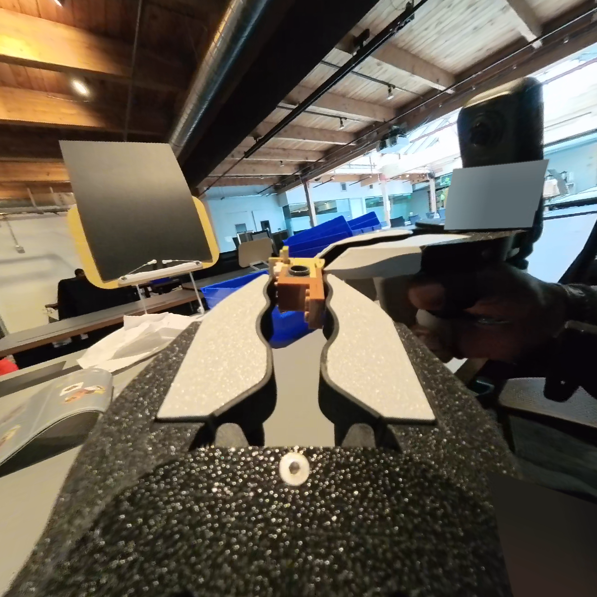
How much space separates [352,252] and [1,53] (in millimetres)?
4067

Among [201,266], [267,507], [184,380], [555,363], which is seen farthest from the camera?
[201,266]

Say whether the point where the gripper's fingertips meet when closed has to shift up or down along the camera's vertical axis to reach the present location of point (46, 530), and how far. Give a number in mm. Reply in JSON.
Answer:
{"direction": "down", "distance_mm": 52}

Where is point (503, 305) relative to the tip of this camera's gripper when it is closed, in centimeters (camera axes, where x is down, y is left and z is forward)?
(1.6, -13.4, 2.0)

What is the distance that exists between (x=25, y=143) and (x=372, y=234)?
247.58 inches

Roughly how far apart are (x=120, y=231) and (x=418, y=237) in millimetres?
777

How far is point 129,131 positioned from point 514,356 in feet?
17.095

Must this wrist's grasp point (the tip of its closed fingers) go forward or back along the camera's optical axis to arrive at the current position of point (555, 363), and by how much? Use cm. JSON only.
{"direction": "forward", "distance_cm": 3.7}

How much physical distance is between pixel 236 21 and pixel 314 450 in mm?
2914

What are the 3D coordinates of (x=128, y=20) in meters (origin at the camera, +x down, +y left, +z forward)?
(-2.828, 1.729, 2.544)

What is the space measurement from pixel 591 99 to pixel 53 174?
9.585 m

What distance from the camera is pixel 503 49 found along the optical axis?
4224 millimetres

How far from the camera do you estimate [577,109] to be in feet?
13.492

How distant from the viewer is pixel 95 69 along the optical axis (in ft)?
8.656

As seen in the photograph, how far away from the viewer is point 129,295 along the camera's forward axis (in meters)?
2.672

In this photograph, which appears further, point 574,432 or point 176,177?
point 176,177

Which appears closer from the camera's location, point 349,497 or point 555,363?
point 349,497

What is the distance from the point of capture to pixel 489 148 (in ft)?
0.564

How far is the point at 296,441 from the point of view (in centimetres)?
22.5

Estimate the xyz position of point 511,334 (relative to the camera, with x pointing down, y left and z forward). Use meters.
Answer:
(0.026, -0.150, 0.176)

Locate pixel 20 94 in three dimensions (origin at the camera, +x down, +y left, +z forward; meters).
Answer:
(-2.564, 3.503, 3.151)

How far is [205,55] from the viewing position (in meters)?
2.347

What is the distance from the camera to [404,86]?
4.777 metres

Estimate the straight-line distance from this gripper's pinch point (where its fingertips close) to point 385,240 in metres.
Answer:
0.082

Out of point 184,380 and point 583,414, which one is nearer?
point 184,380

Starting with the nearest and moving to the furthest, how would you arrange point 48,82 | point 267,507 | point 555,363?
1. point 267,507
2. point 555,363
3. point 48,82

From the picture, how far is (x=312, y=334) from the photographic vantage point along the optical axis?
46.2cm
